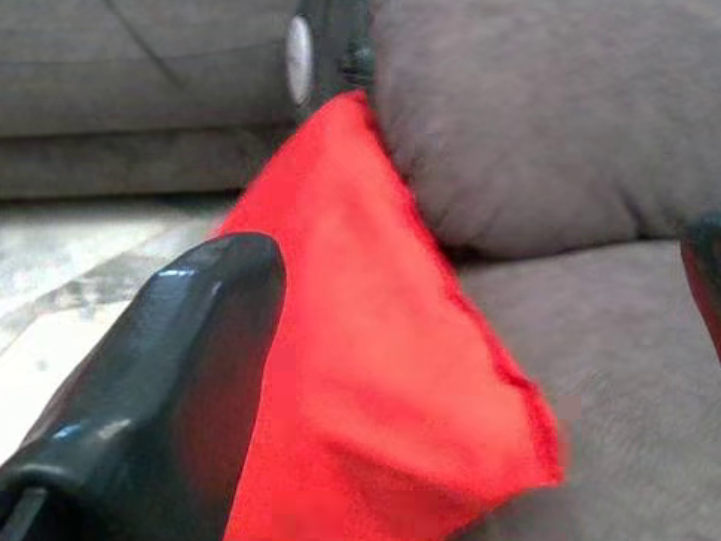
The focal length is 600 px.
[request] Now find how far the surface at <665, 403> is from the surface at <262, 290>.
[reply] Approx. 0.276 m.
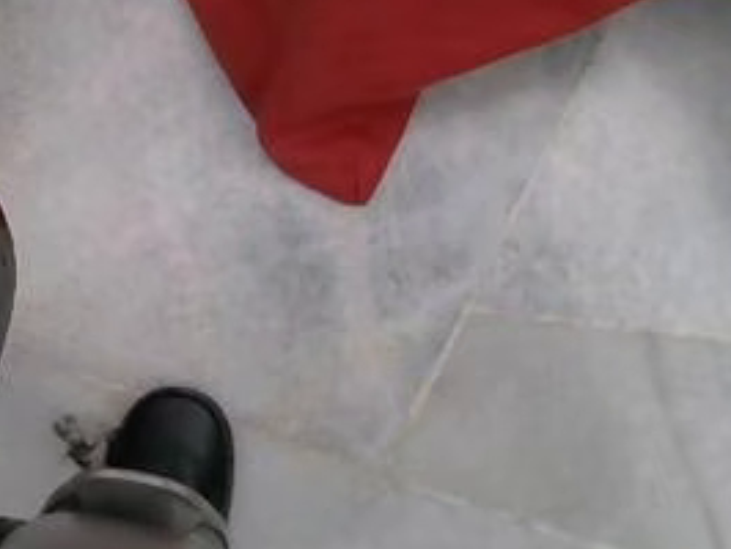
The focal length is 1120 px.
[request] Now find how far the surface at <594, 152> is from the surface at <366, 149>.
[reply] Approx. 0.128 m.
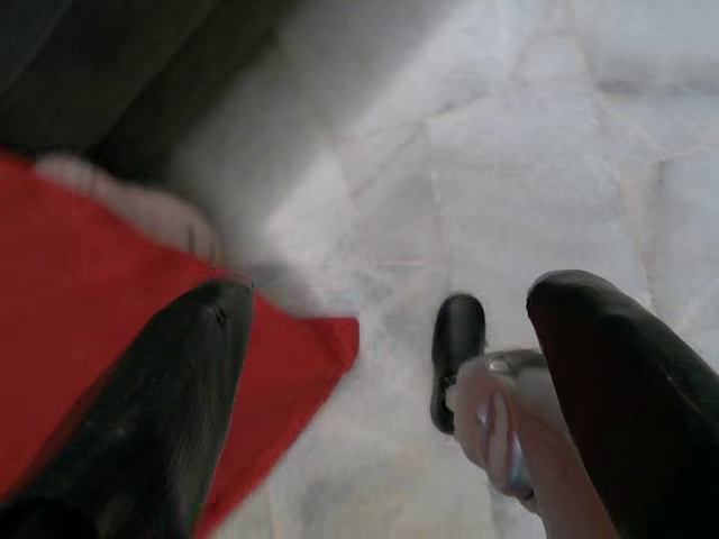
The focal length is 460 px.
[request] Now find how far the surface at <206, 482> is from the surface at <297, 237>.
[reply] Approx. 0.615 m.
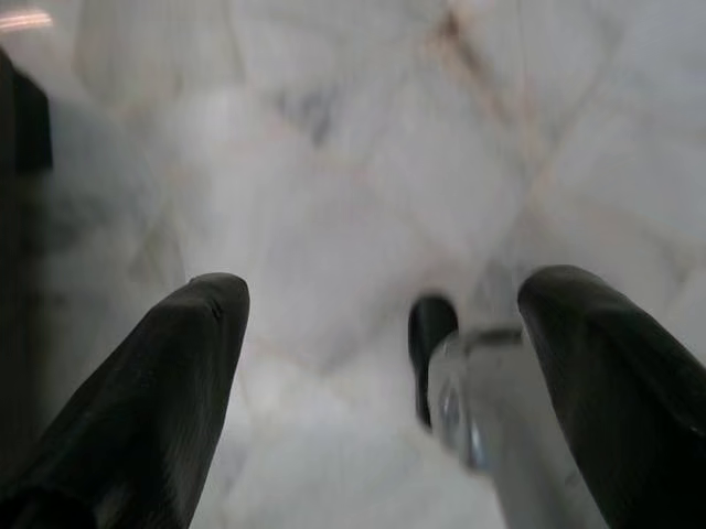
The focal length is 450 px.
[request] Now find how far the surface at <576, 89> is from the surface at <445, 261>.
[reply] Approx. 0.309 m.
